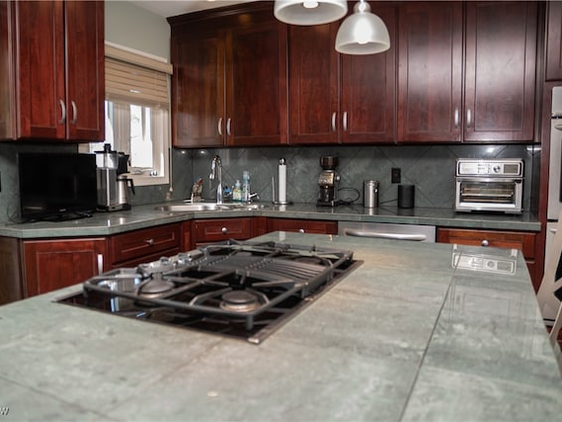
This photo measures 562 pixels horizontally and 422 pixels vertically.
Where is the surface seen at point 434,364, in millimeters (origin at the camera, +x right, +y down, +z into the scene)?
(261, 261, 817)

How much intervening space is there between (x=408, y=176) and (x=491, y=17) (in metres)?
1.23

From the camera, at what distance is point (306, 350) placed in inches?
33.7

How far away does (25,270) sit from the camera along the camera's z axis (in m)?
2.51

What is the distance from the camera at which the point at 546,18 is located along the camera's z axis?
9.44ft

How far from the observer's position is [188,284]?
1177 millimetres

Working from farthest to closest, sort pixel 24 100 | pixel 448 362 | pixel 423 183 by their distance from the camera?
pixel 423 183
pixel 24 100
pixel 448 362

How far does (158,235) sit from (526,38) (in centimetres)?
270

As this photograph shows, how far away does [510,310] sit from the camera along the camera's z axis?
44.5 inches

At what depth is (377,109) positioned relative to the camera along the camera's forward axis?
345 cm

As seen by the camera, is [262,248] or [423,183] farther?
[423,183]

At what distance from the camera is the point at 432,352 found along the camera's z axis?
870 mm

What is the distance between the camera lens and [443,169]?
3654 mm

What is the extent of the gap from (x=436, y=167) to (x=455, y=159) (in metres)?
0.15

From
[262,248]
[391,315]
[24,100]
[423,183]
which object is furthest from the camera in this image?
[423,183]

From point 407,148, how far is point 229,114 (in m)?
1.46

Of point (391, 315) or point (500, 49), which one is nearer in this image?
point (391, 315)

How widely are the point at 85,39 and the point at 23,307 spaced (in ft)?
7.33

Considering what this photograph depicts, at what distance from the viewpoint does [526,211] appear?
11.0ft

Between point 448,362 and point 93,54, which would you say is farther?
point 93,54

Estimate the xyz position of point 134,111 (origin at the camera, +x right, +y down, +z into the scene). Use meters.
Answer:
(-1.22, -0.83, 3.94)

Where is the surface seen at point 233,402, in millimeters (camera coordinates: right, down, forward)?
(-67, 270, 668)

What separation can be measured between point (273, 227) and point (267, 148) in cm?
95
